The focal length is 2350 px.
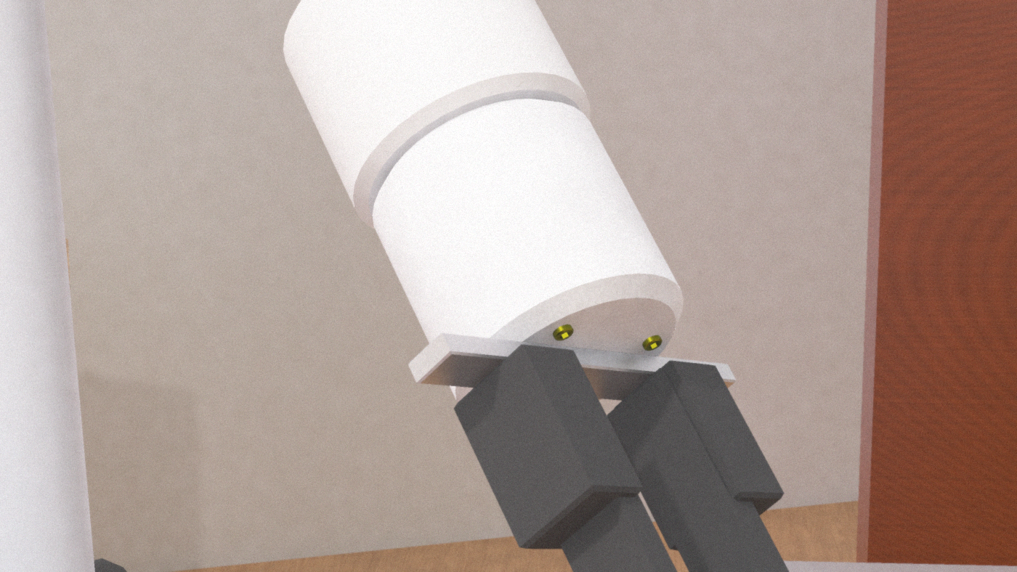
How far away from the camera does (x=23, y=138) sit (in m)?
0.740

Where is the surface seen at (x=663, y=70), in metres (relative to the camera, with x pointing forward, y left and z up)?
(3.501, -0.231, 0.322)

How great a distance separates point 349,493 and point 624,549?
2969mm

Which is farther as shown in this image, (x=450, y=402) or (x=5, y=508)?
(x=450, y=402)

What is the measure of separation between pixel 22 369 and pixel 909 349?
2.073 m

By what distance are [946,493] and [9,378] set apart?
2132 mm

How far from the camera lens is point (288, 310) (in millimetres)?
3386

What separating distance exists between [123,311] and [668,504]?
2.796m

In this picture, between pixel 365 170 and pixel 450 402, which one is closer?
pixel 365 170

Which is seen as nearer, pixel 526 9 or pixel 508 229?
pixel 508 229

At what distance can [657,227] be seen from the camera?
3549mm

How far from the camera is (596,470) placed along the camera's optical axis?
20.62 inches

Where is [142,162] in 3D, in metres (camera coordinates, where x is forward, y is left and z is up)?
(3.274, 0.510, 0.173)

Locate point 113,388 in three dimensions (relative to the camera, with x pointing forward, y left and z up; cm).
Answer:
(332.5, 55.9, -14.5)

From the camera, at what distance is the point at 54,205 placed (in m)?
0.753

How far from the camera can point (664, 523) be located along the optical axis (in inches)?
22.57

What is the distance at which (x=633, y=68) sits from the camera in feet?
11.433

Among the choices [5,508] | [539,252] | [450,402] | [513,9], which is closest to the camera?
[539,252]

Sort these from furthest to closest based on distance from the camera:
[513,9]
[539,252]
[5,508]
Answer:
[5,508]
[513,9]
[539,252]

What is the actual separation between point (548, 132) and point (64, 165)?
107.92 inches

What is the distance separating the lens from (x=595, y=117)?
348.0 centimetres

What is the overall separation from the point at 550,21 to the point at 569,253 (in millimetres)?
2900

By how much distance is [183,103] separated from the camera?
128.99 inches
